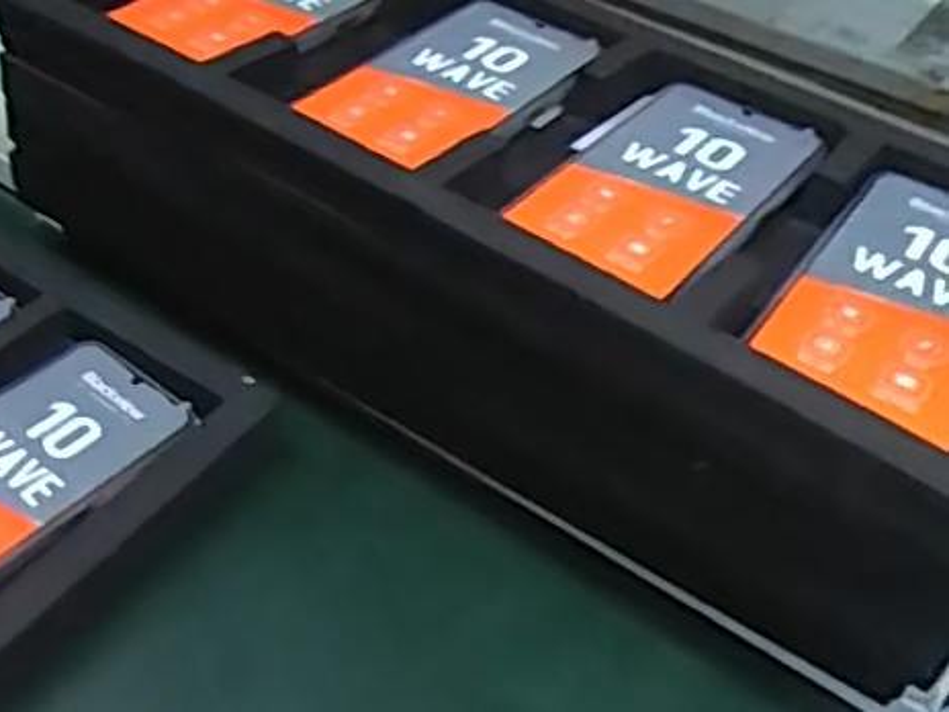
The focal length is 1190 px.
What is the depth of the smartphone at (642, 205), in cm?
50.7
